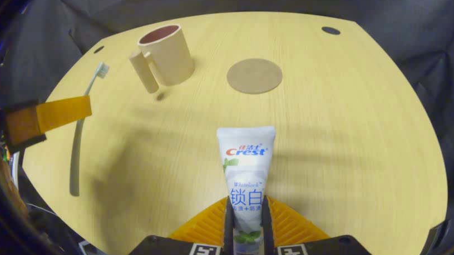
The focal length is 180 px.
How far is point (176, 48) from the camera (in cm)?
23.0
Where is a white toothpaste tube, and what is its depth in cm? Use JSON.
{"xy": [243, 142], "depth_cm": 14.3}
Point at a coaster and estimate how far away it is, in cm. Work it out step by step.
Pixel: (253, 75)
Endpoints: (227, 76), (281, 76)
Apparent size = 281 − 227 = 54 px
Physical size ≈ 8.7 cm
Distance from the camera = focal length × physical size ÷ apparent size = 180 × 8.7 ÷ 54 = 29.0 cm
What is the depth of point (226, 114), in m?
0.236
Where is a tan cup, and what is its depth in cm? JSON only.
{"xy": [159, 60], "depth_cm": 22.8}
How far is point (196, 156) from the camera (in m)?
0.202
